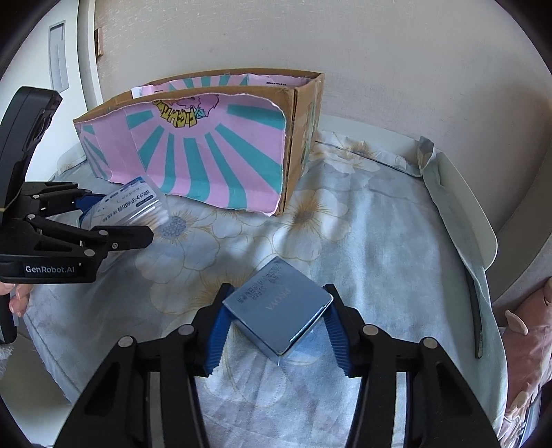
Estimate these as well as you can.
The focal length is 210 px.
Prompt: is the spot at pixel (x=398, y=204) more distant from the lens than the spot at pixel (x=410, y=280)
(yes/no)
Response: Yes.

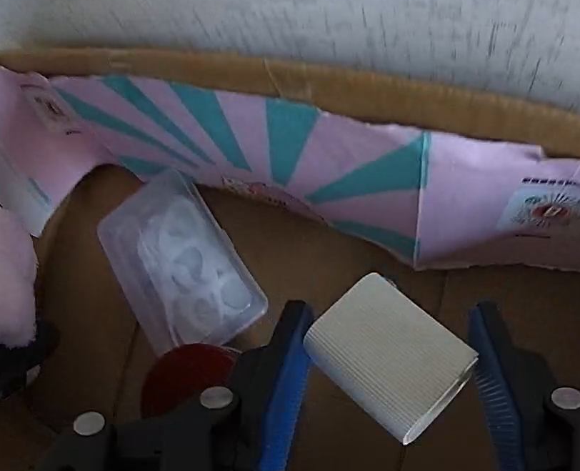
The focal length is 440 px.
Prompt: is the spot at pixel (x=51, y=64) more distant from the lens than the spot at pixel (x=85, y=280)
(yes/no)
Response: No.

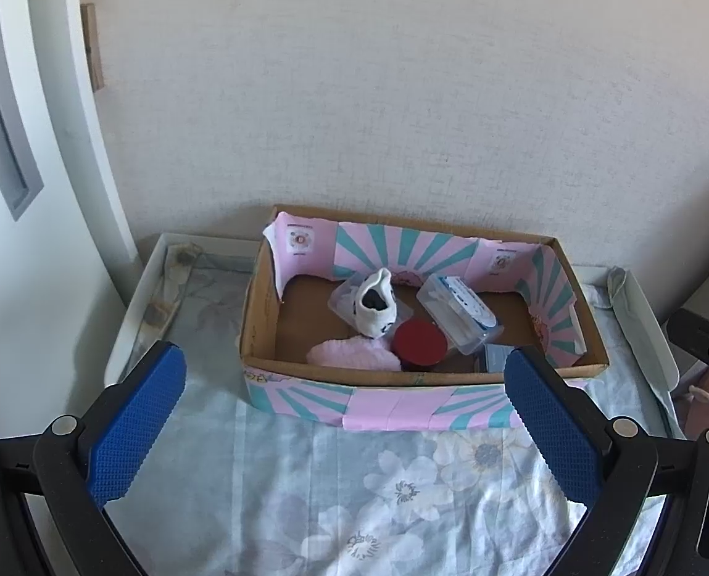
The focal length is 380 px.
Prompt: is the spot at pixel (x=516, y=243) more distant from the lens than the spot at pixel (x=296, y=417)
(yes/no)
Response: Yes.

